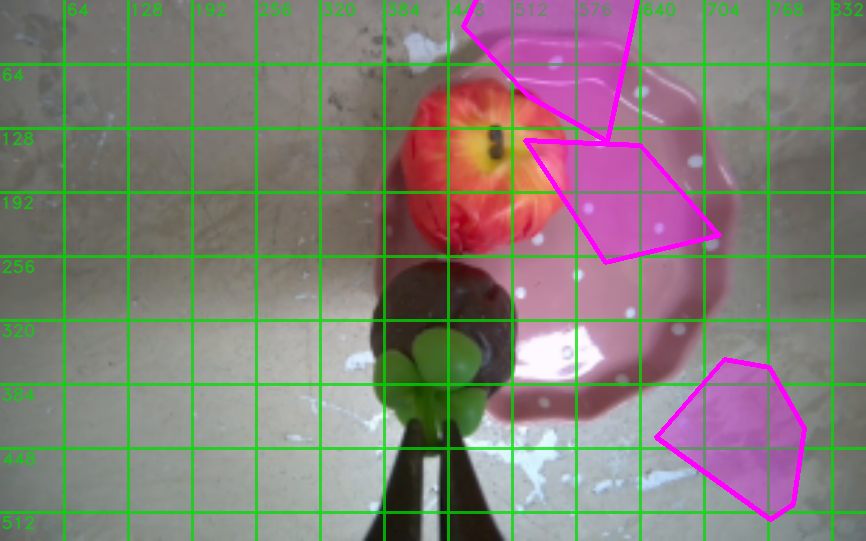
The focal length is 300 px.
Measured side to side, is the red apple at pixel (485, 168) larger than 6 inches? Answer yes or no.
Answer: No
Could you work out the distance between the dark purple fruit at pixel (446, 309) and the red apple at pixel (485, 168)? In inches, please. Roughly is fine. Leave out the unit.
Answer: 2
